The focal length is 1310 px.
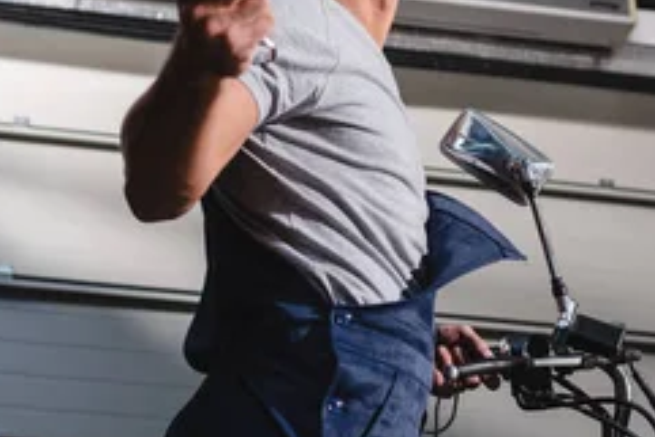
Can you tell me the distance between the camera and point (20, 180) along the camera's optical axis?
4.30 metres

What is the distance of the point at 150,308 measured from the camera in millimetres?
4231

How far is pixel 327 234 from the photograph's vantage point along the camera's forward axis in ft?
4.41

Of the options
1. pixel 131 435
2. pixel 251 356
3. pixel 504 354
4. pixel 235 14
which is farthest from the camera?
pixel 131 435

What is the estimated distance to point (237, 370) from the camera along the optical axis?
131cm

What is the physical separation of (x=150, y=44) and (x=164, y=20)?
0.21 metres

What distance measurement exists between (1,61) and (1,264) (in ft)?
2.45

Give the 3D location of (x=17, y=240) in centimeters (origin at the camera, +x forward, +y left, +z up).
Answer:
(423, 101, -7)

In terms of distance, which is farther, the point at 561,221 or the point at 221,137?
the point at 561,221

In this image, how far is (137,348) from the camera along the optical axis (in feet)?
13.7

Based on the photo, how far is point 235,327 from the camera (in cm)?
135

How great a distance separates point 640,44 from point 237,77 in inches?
152

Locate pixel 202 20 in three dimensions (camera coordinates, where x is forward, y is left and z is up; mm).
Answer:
(1015, 98, 155)

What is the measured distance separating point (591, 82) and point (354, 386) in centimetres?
370

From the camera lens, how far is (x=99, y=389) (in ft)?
13.5

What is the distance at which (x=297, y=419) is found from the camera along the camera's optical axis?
49.5 inches

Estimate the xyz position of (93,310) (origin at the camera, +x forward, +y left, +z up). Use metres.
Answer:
(4.21, 0.76, -0.30)

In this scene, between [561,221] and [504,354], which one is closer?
[504,354]

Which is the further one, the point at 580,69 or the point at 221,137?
the point at 580,69

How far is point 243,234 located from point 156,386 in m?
2.87

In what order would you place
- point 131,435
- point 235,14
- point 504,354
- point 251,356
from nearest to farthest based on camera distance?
point 235,14
point 251,356
point 504,354
point 131,435

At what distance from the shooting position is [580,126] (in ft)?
15.8

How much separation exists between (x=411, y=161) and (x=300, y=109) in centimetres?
19
